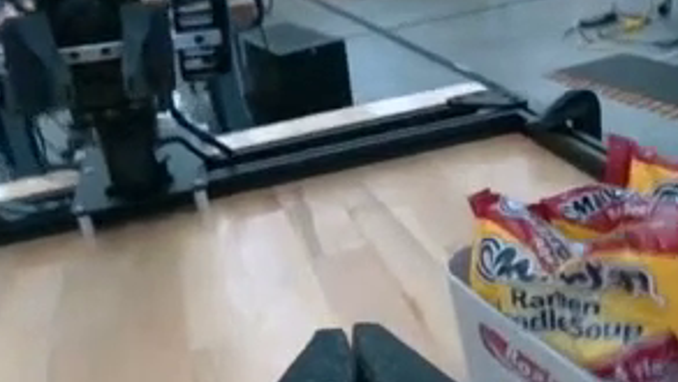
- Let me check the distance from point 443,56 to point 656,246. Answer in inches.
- roughly 145.7 in
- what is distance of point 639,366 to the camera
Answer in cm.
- roughly 27.6 cm
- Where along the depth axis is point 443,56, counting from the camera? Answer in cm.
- roughly 388.1 cm
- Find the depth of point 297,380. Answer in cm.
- roughly 8.6 cm
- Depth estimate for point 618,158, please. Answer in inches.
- roughly 15.6 in
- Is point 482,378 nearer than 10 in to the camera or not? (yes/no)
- no
